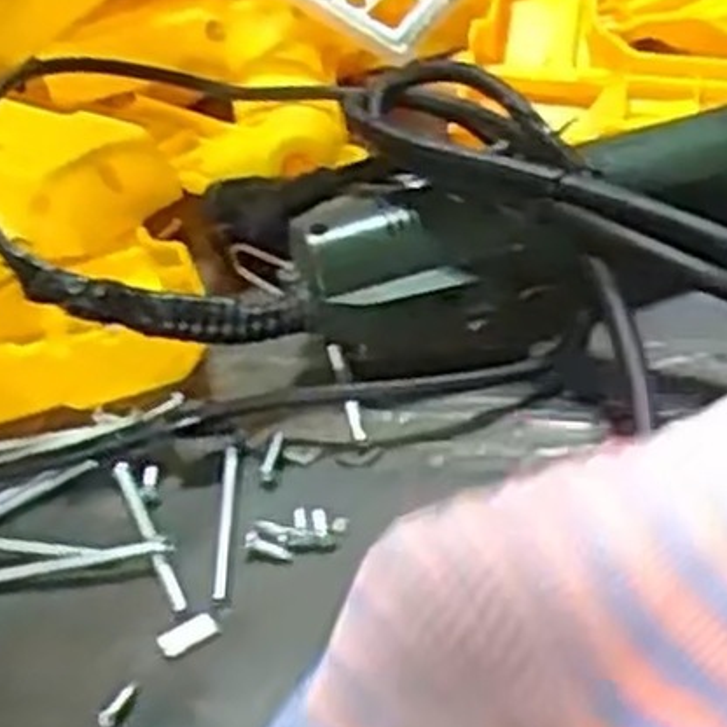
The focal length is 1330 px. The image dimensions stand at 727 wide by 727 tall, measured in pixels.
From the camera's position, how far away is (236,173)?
0.474 m

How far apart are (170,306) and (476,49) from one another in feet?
0.604

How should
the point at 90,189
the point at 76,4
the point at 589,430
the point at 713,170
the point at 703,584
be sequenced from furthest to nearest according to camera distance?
the point at 76,4 → the point at 90,189 → the point at 713,170 → the point at 589,430 → the point at 703,584

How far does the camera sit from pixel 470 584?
0.542 ft

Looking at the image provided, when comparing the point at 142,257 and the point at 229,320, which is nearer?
the point at 229,320

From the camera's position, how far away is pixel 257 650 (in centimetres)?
34.1

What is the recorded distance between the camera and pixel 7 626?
363 mm

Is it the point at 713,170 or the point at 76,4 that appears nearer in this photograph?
the point at 713,170

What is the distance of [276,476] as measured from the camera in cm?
38.7

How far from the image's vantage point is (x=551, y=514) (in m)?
0.173

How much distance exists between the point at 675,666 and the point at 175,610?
21.2 cm

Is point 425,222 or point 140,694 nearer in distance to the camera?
point 140,694

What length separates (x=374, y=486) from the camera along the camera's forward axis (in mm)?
376

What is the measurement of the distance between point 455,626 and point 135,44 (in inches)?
16.97

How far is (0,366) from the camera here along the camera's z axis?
414 mm

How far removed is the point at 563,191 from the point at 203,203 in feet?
0.549

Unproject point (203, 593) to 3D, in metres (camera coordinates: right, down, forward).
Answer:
(-0.041, 0.060, 0.355)

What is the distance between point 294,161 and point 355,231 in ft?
0.240

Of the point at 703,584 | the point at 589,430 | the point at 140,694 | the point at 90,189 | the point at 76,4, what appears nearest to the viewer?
the point at 703,584

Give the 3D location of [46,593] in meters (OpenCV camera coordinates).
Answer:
(-0.085, 0.062, 0.369)

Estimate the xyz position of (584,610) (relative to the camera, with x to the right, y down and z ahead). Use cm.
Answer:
(2.7, 3.0, 16.3)

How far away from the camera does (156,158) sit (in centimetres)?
47.7

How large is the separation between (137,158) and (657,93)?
0.192 meters
